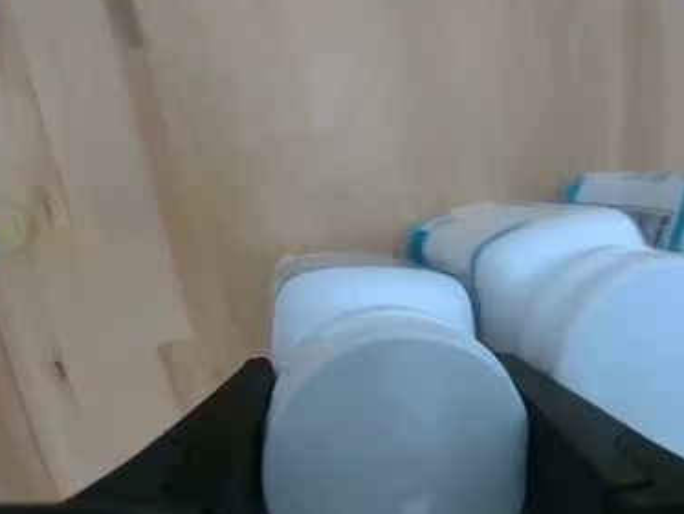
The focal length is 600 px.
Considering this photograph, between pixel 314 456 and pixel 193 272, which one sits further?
pixel 193 272

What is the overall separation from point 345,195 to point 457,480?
0.334 ft

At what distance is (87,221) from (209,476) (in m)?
0.27

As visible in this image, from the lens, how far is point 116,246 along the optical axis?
11.90 inches

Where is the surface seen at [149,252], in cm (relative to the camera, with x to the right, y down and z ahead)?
(-10.1, -0.2, 30.6)

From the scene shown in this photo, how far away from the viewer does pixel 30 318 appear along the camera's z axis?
29.9 centimetres

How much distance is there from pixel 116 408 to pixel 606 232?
27.0 cm

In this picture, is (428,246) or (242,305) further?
(242,305)

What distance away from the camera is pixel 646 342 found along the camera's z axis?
110mm

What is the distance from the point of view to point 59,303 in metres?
0.30

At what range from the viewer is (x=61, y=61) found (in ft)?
0.94

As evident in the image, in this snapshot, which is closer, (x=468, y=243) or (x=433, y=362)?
(x=433, y=362)

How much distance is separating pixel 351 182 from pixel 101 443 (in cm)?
23.1

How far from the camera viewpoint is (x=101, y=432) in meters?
0.31

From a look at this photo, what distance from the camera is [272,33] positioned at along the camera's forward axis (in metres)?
0.16

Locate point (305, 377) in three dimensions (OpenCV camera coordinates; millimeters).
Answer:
(-5, 17, 81)

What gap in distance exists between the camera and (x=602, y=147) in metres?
0.18
